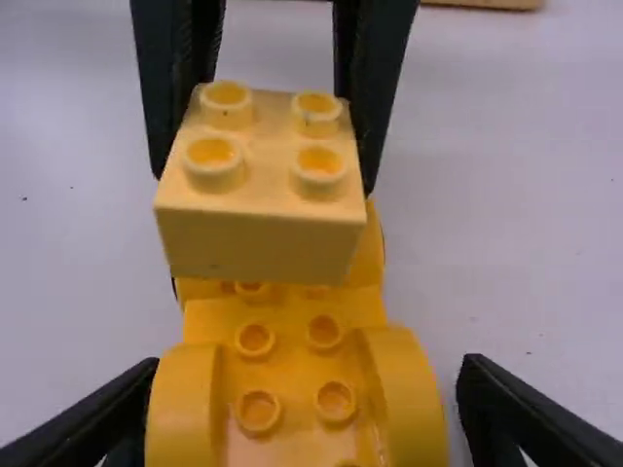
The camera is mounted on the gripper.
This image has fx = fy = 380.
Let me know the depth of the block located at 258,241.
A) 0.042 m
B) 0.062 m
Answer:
B
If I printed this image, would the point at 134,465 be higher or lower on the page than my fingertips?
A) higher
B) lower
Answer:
B
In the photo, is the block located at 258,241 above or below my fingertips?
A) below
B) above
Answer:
B
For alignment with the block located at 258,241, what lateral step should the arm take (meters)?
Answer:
left by 0.009 m
